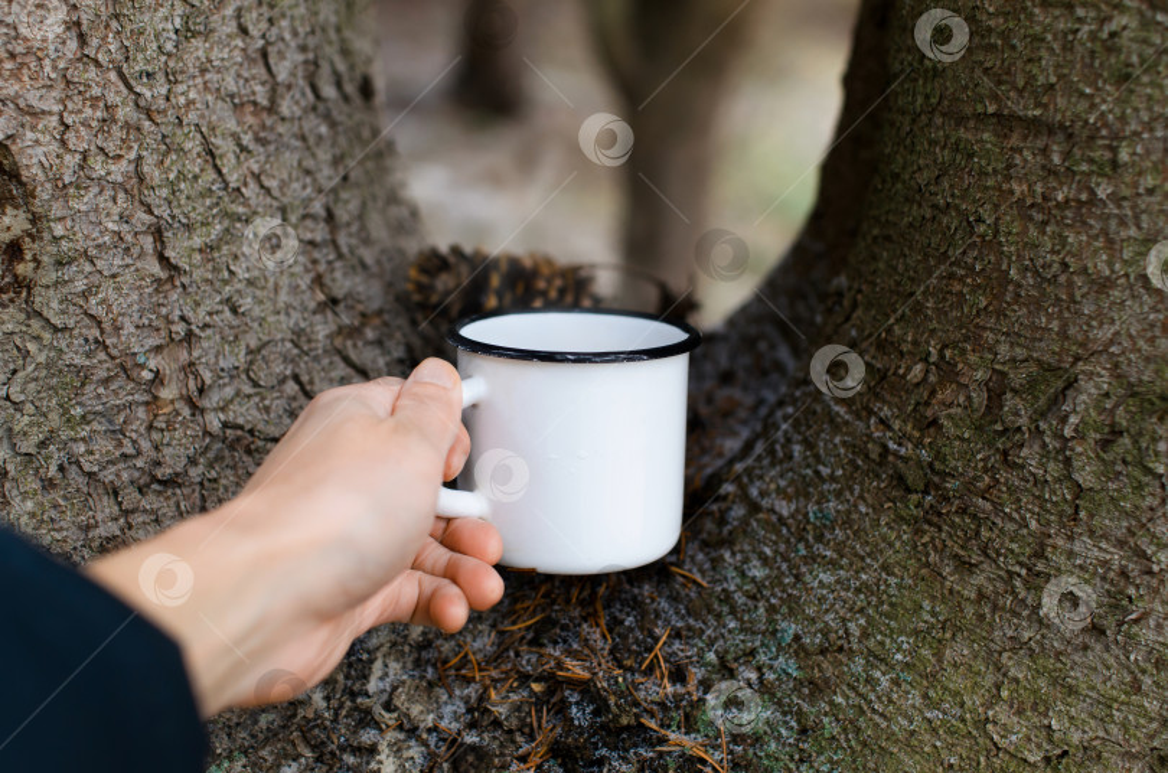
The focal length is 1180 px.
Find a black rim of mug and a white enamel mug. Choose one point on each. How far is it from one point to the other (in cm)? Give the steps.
Black rim of mug: pixel (576, 356), depth: about 37.8 cm
White enamel mug: pixel (573, 436), depth: about 38.8 cm
Difference across the image: about 2.6 cm
Depth difference = 38.8 - 37.8 = 1.0 cm
Distance = sqrt(difference across the image^2 + depth difference^2) = sqrt(2.6^2 + 1.0^2) = 2.8 cm
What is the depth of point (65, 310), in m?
0.397
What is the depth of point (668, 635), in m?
0.423
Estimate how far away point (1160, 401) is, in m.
0.343
